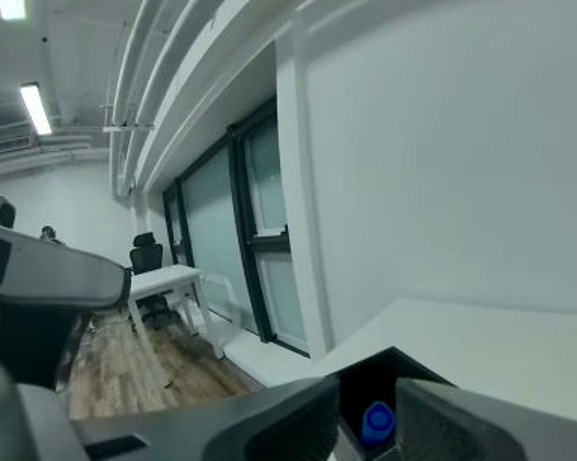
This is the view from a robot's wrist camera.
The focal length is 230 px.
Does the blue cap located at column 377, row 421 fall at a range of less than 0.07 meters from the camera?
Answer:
No
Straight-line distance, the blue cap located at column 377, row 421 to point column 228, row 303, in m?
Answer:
2.39 meters
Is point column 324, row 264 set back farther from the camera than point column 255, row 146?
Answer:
No
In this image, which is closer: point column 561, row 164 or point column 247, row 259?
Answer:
Point column 561, row 164
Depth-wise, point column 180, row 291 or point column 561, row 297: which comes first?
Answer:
Point column 561, row 297
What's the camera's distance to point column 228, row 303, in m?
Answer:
2.32 meters
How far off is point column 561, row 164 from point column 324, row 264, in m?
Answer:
0.75 meters
